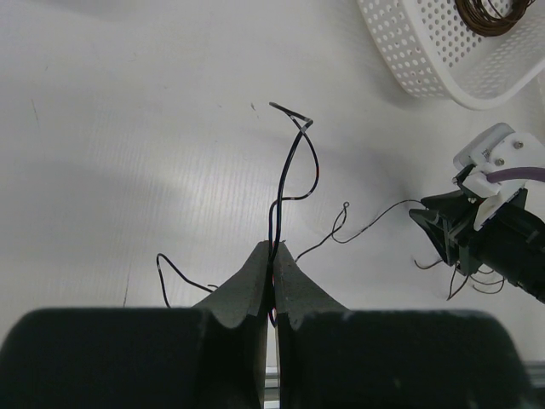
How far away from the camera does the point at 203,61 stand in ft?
1.018

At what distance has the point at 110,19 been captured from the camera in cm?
27.9

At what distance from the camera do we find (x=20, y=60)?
26.0 cm

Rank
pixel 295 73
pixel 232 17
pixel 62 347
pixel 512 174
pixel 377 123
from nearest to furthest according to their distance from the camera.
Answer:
pixel 62 347 → pixel 512 174 → pixel 232 17 → pixel 295 73 → pixel 377 123

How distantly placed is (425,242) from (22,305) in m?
0.442

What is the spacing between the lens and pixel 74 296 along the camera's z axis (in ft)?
0.965

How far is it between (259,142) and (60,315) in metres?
0.316

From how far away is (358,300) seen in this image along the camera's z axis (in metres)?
0.409

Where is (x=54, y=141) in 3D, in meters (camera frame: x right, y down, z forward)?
(-0.183, -0.057, 0.275)

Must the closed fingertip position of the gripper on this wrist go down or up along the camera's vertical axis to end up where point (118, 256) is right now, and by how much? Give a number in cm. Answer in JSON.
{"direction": "down", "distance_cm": 2.5}

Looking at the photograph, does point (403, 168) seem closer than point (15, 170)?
No

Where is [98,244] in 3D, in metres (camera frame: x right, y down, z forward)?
(-0.157, 0.031, 0.296)

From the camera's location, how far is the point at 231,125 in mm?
327

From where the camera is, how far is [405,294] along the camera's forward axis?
436 millimetres

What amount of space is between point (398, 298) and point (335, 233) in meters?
0.136

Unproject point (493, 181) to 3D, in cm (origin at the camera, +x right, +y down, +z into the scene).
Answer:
(16.2, -2.1, 24.4)

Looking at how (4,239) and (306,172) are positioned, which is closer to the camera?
(4,239)

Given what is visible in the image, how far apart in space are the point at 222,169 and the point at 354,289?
0.214m

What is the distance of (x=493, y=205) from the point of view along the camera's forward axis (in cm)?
26.2

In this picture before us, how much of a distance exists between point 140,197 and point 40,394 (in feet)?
0.967

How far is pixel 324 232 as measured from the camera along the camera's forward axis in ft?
1.245

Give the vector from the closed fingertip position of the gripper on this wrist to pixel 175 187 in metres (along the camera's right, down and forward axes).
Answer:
(-0.091, -0.038, 0.165)

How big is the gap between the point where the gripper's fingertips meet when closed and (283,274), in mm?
49

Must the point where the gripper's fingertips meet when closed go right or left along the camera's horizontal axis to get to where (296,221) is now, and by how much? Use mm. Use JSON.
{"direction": "right", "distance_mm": 26}

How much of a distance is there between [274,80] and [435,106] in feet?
0.713

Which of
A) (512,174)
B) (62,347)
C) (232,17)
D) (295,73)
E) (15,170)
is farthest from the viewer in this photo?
(295,73)

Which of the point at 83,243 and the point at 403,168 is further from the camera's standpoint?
the point at 403,168
